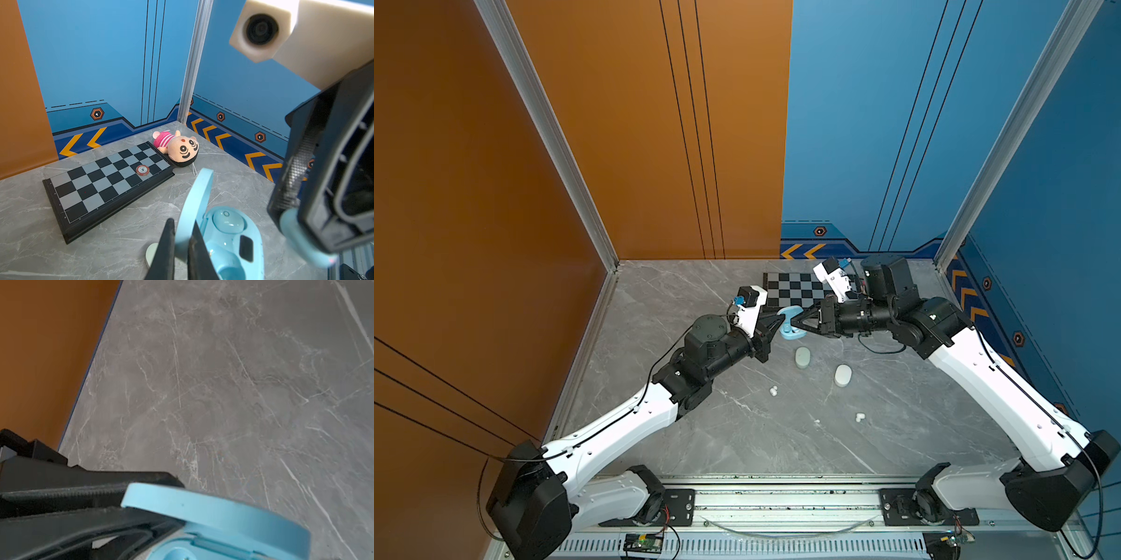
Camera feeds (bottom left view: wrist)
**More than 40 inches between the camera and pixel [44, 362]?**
no

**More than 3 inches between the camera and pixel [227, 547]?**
yes

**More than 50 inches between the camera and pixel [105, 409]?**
no

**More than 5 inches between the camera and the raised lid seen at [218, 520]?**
no

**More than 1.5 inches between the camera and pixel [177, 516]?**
yes

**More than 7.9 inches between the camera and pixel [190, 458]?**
yes

